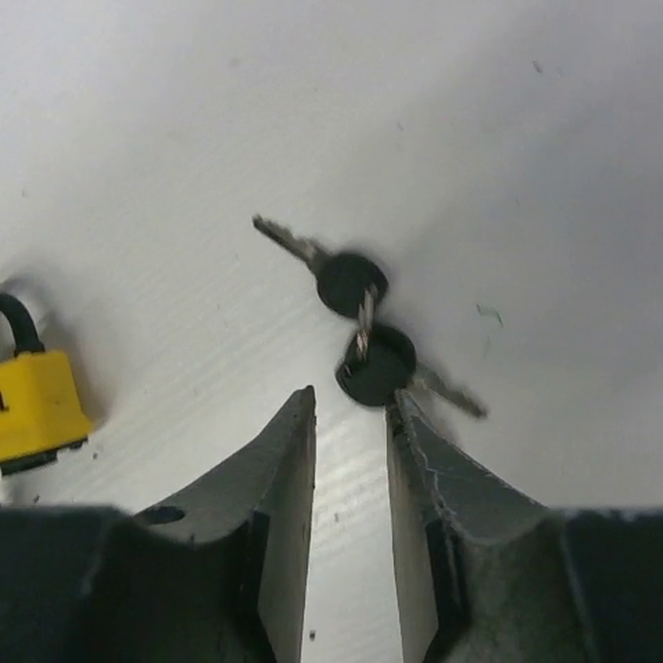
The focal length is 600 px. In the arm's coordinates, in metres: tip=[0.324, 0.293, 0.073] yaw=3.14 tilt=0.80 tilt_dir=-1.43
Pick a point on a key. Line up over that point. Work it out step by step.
Key: pixel (348, 275)
Going straight down, the gripper lands at: (376, 365)
Gap right in the picture ~ -0.010 m
Gap up in the picture ~ 0.031 m
Picture right, in the arm's axes = (cos(yaw), sin(yaw)) = (cos(3.14), sin(3.14)) = (-1.000, 0.002)
Picture up, in the arm's axes = (-sin(yaw), cos(yaw)) = (-0.002, -1.000)
Move = gap right * picture right + gap up * picture up = -0.010 * (-1.000, 0.002) + 0.031 * (-0.002, -1.000) = (0.010, -0.031) m
Goal = tip + move = (0.324, 0.293) + (0.010, -0.031) = (0.334, 0.262) m
Length of the move = sqrt(0.010**2 + (-0.031)**2) = 0.033 m
Lined up already (within 0.02 m)? 0.033 >= 0.02, so no
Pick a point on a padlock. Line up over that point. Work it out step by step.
Padlock: pixel (20, 420)
Going straight down, the gripper lands at: (376, 365)
Gap right in the picture ~ -0.124 m
Gap up in the picture ~ -0.018 m
Picture right, in the arm's axes = (cos(yaw), sin(yaw)) = (cos(3.14), sin(3.14)) = (-1.000, 0.002)
Picture up, in the arm's axes = (-sin(yaw), cos(yaw)) = (-0.002, -1.000)
Move = gap right * picture right + gap up * picture up = -0.124 * (-1.000, 0.002) + (-0.018) * (-0.002, -1.000) = (0.124, 0.018) m
Goal = tip + move = (0.324, 0.293) + (0.124, 0.018) = (0.448, 0.311) m
Length of the move = sqrt(0.124**2 + 0.018**2) = 0.125 m
Lined up already (within 0.02 m)? 0.125 >= 0.02, so no
